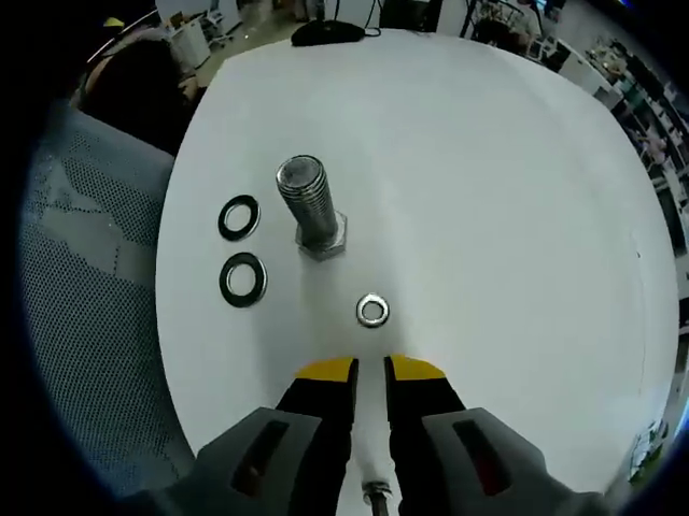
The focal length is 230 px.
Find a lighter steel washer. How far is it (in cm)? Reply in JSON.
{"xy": [371, 298], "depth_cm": 13.6}
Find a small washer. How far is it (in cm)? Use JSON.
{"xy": [242, 258], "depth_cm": 14.0}
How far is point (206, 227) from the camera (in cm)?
14.7
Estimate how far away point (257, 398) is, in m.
0.117
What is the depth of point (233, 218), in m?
0.149
